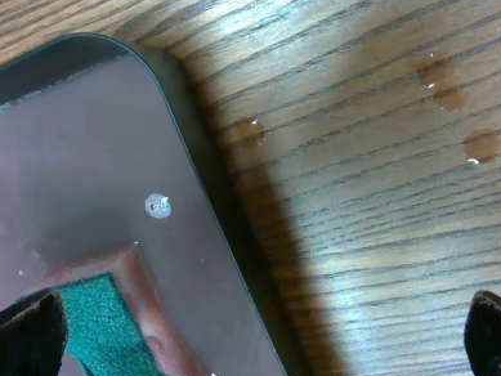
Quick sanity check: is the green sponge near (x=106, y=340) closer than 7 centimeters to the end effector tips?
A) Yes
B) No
B
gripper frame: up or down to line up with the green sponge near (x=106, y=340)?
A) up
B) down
B
